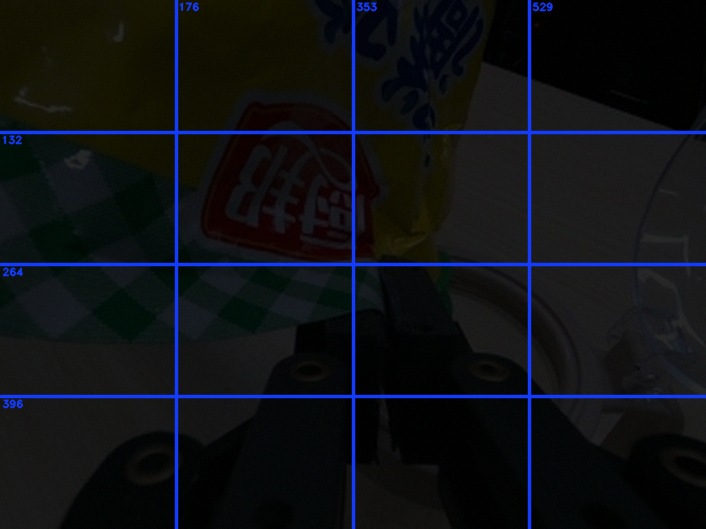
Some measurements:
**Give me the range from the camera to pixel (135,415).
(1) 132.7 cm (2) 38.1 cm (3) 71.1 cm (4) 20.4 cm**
4

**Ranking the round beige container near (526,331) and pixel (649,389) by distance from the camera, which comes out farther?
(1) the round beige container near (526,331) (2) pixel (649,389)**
1

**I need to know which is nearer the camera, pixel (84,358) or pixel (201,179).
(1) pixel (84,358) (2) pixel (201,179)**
2

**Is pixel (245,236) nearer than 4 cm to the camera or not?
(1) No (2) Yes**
1

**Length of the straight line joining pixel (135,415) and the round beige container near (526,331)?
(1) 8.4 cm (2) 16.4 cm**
2

